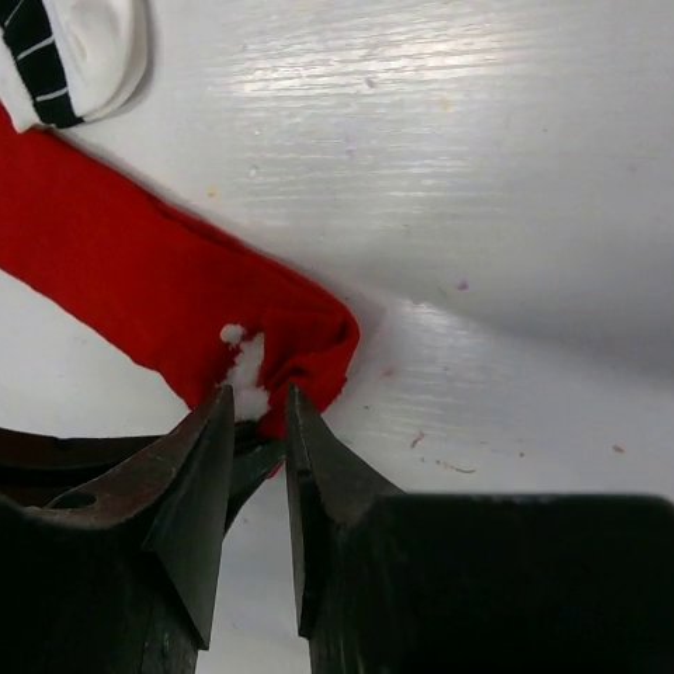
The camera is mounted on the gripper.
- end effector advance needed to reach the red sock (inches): 3.4
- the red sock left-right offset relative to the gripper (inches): left: 1.9
